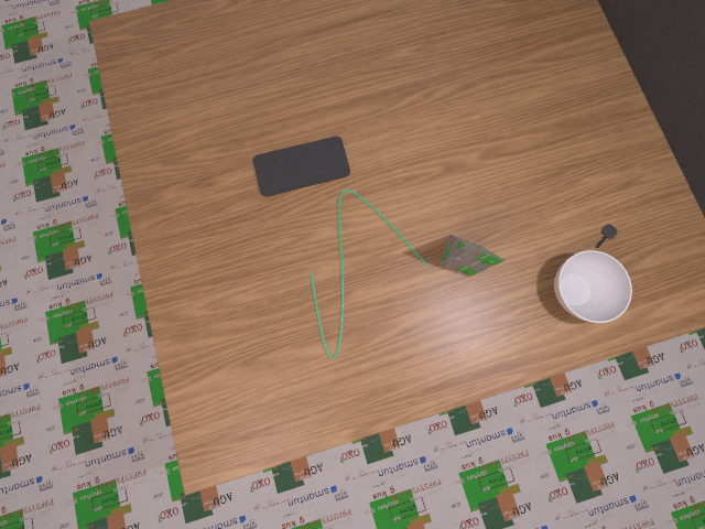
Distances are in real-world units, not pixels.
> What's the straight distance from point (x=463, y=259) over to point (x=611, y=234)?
roughly 28.7 centimetres
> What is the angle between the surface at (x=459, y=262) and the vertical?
roughly 0°
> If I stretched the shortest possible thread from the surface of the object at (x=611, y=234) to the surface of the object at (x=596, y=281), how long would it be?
roughly 4.3 centimetres
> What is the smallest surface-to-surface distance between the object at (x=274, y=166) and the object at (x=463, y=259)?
roughly 19.8 centimetres
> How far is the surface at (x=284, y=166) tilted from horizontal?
roughly 0°
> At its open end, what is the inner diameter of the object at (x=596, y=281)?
roughly 10.2 centimetres
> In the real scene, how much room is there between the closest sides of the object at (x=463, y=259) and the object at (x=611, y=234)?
roughly 18.7 centimetres
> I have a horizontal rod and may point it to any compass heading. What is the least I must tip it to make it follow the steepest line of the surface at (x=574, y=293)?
roughly 0°
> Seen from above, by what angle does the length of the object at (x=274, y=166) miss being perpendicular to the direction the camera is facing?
roughly 15°
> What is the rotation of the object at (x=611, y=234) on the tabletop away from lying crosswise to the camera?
roughly 47°
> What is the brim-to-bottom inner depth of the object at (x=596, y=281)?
roughly 5.1 centimetres
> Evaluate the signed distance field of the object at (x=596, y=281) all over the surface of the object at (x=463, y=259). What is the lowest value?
roughly 10.9 centimetres
